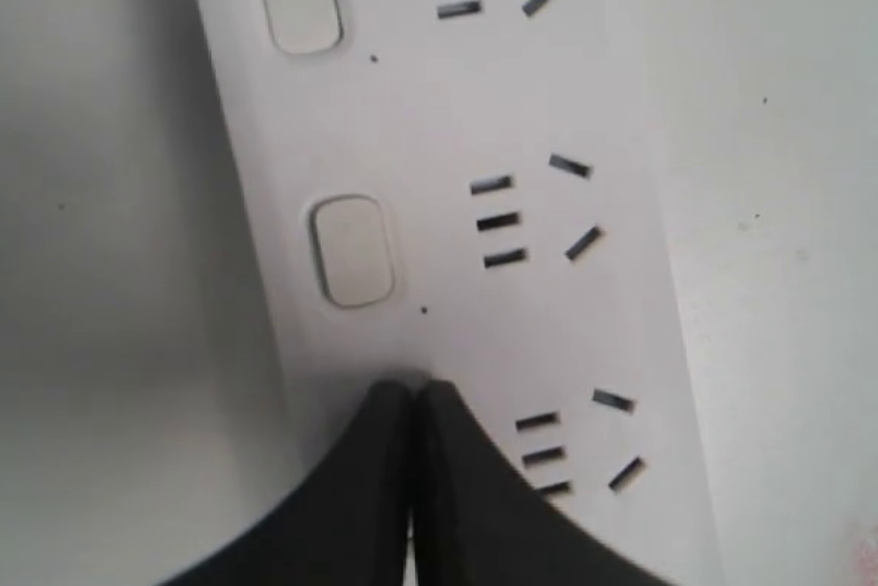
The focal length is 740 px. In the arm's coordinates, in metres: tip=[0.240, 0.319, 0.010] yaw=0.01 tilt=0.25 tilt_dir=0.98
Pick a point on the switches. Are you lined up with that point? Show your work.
Switches: pixel (351, 252)
Spot straight below the gripper: (393, 427)
Gap right in the picture ≈ -0.010 m
Gap up in the picture ≈ 0.035 m
Picture right, in the arm's axes = (cos(yaw), sin(yaw)) = (cos(0.01), sin(0.01)) = (1.000, 0.010)
Picture up, in the arm's axes = (-sin(yaw), cos(yaw)) = (-0.010, 1.000)
Move = gap right × picture right + gap up × picture up = -0.010 × (1.000, 0.010) + 0.035 × (-0.010, 1.000) = (-0.010, 0.035) m
New position = tip + move = (0.240, 0.319) + (-0.010, 0.035) = (0.230, 0.354) m
Distance to move = √((-0.010)² + 0.035²) = 0.036 m
Lined up (within 0.02 m)? 0.036 ≥ 0.02, so no
